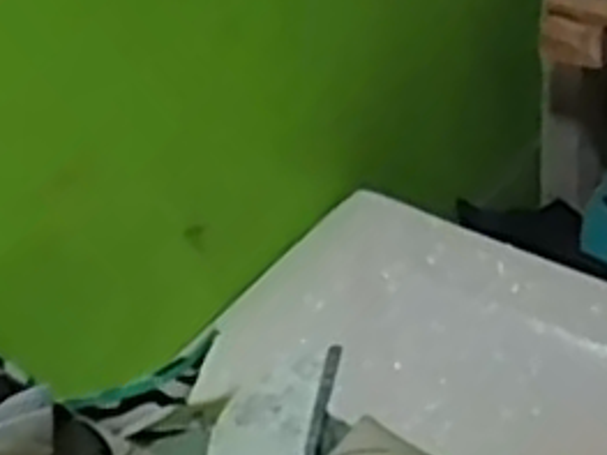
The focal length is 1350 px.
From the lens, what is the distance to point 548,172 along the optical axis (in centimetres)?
110.3

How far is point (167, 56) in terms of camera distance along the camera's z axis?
763 millimetres

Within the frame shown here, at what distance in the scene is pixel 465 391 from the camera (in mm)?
820

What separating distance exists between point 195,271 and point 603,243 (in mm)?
391

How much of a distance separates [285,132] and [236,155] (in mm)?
58

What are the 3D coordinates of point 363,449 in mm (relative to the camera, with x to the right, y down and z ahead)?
(29, 104, 634)

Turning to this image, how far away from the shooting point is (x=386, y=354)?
854mm

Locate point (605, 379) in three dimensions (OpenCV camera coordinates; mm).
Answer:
(179, 90, 788)

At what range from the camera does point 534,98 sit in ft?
3.538

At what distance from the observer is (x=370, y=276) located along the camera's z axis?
890mm

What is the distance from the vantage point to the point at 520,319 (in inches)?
32.85

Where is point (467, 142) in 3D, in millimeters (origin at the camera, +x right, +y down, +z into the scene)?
(132, -68, 1077)

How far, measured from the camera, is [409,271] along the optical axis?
0.882 m

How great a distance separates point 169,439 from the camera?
0.713 m
